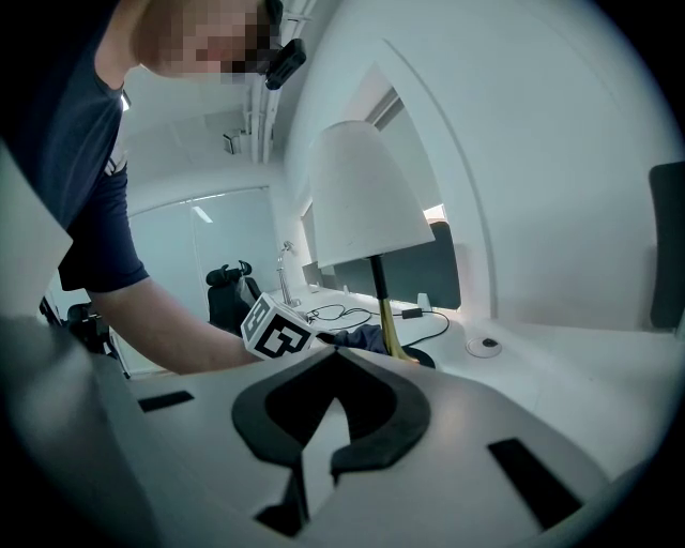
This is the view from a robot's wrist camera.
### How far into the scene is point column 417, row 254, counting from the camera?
About 455 mm.

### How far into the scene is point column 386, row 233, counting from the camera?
About 147 mm.

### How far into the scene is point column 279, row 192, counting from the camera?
About 2272 mm.

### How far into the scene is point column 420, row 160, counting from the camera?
About 621 mm.

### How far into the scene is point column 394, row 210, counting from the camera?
About 150 mm.

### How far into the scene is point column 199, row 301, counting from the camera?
About 1763 mm.

